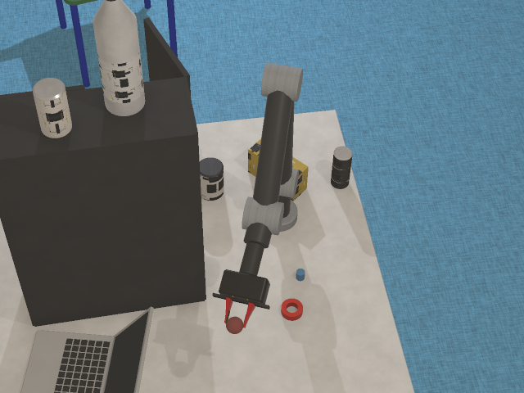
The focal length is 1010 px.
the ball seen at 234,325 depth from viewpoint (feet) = 7.5
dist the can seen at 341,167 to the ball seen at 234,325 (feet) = 2.4
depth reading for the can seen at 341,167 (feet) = 9.3
